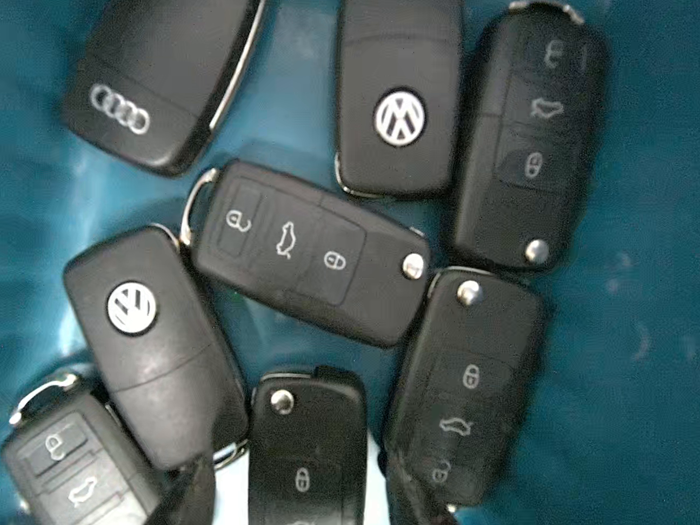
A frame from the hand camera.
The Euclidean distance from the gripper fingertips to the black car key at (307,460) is 0.4 centimeters.
